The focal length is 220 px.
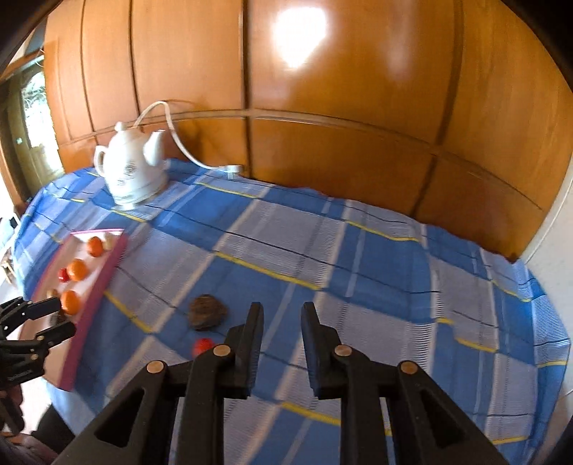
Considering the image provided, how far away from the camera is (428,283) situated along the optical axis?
276 mm

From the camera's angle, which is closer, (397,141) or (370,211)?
(397,141)

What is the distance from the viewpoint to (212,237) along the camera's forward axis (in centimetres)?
35.2

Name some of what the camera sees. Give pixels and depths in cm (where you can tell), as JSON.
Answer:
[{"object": "red tomato", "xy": [202, 345]}, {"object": "dark wrinkled fruit", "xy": [207, 311], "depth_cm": 23.9}]

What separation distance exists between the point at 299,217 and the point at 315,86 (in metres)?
0.251

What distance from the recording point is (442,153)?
303 mm

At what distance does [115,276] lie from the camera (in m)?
0.277

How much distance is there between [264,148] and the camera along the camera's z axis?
44.5 cm

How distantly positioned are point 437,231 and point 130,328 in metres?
0.572

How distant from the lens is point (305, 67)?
0.291 metres

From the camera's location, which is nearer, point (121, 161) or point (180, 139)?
point (121, 161)

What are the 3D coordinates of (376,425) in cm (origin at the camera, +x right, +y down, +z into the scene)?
(2.5, 4.6, 4.0)

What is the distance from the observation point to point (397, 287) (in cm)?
29.0

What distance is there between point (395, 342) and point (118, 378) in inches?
13.76

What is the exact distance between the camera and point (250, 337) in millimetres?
87

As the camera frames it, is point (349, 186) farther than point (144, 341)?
Yes

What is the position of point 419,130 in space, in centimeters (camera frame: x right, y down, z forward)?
(24.7, -21.5, 29.4)

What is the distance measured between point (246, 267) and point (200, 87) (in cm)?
41.6
